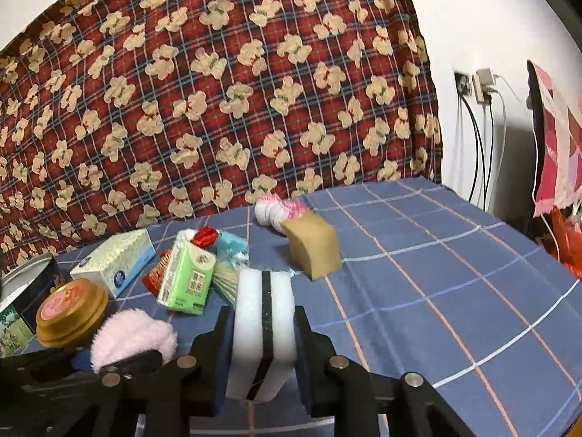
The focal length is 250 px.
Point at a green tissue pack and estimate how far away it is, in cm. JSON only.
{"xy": [189, 282], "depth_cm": 24.4}
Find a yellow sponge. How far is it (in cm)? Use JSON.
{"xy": [314, 245], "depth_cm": 26.1}
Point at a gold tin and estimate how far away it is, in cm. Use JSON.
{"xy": [70, 310], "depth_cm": 21.9}
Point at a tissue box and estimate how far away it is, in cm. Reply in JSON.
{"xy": [118, 261], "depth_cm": 33.6}
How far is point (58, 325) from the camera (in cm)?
20.5
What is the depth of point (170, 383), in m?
0.064
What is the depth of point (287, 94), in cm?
46.0
